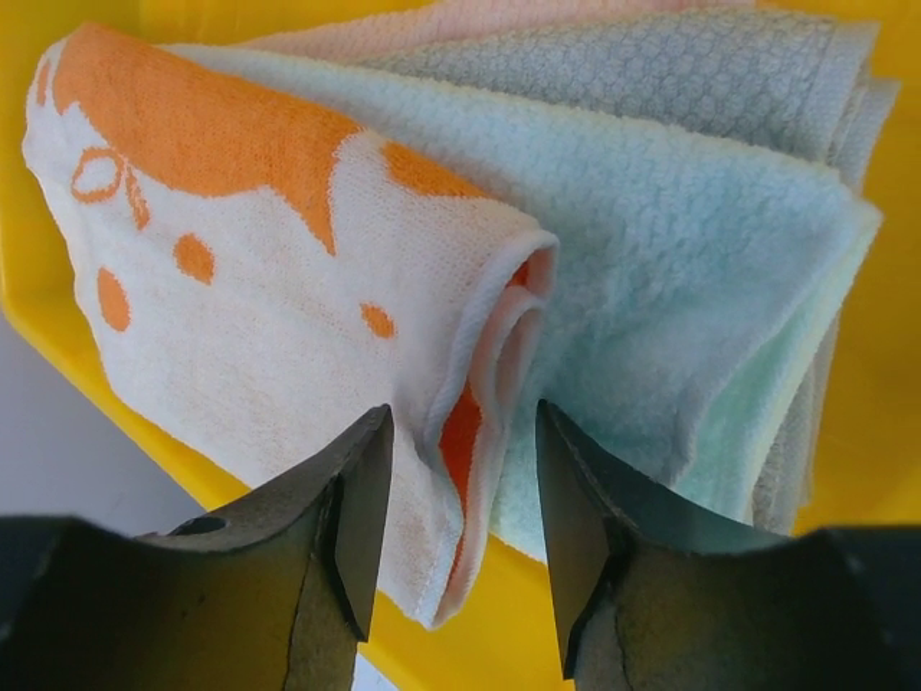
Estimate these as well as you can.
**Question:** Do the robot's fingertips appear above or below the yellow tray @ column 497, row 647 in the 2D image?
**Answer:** above

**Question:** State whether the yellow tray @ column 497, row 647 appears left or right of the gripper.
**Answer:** right

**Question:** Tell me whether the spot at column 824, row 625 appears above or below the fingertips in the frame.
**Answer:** below

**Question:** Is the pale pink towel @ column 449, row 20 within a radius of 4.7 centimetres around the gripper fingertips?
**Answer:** no

